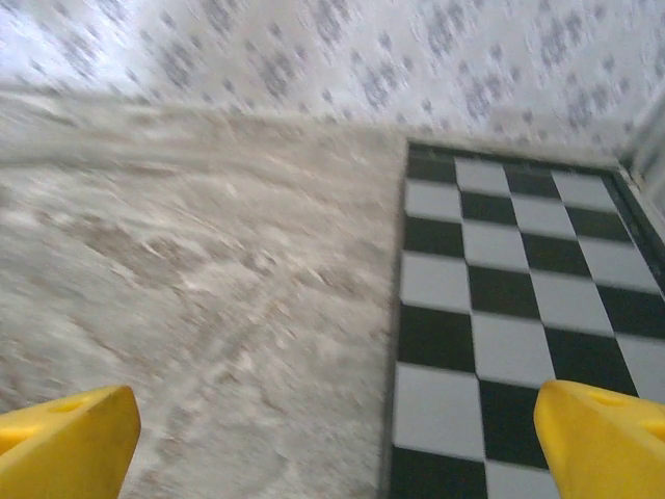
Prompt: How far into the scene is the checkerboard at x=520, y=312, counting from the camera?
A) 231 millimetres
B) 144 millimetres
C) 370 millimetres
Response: A

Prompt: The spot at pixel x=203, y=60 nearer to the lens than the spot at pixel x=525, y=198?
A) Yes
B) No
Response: B

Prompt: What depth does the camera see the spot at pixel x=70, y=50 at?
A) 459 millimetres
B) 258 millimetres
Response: A

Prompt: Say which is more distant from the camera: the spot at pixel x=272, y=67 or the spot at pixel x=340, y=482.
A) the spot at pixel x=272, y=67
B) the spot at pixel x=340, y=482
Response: A

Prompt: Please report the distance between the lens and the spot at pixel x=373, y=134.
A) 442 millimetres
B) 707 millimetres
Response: A

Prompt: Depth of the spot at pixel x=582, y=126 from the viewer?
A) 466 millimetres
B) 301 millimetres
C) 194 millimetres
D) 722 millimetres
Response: A

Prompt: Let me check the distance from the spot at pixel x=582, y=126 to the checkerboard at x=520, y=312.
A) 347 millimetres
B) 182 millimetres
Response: A

